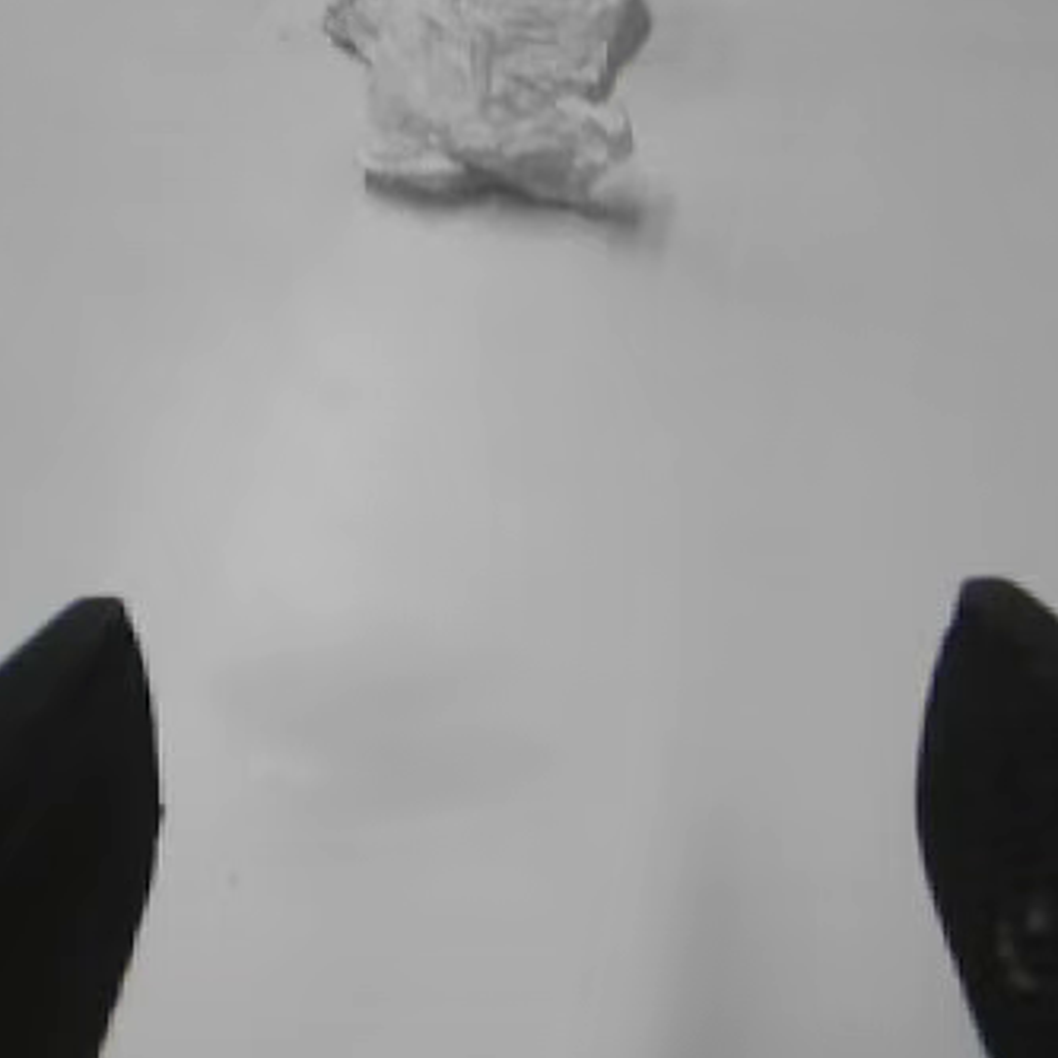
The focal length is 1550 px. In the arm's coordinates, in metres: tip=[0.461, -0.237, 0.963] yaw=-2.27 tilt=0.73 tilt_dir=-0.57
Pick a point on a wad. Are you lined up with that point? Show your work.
Wad: at (484, 39)
Spot straight below the gripper: (646, 807)
Gap right in the image ≈ -0.030 m
Gap up in the image ≈ 0.159 m
Image right, in the arm's axes = (cos(yaw), sin(yaw)) = (cos(-2.27), sin(-2.27)) = (-0.644, -0.765)
Image up, in the arm's axes = (-sin(yaw), cos(yaw)) = (0.765, -0.644)
Move = gap right · image right + gap up · image up = -0.030 · (-0.644, -0.765) + 0.159 · (0.765, -0.644) = (0.141, -0.079) m
Goal = tip + move = (0.461, -0.237) + (0.141, -0.079) = (0.602, -0.316) m
Distance to move = √(0.141² + (-0.079)²) = 0.162 m
Lined up (within 0.02 m)? 0.162 ≥ 0.02, so no
